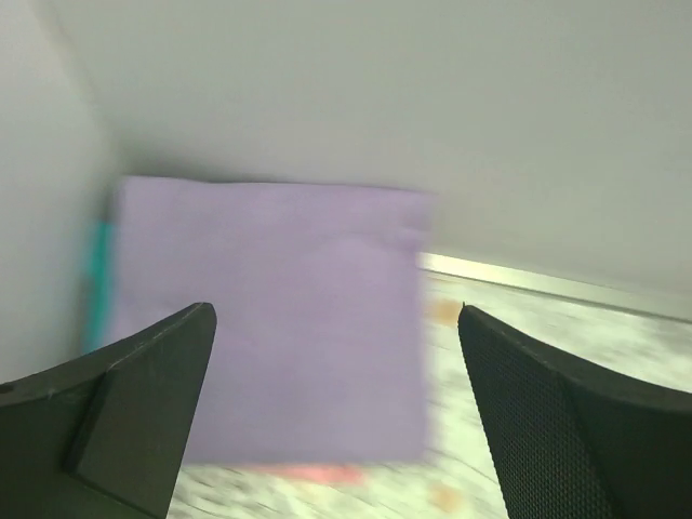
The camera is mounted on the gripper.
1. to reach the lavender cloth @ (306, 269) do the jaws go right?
no
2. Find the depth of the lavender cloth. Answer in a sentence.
The lavender cloth has a depth from the camera of 34.5 centimeters.
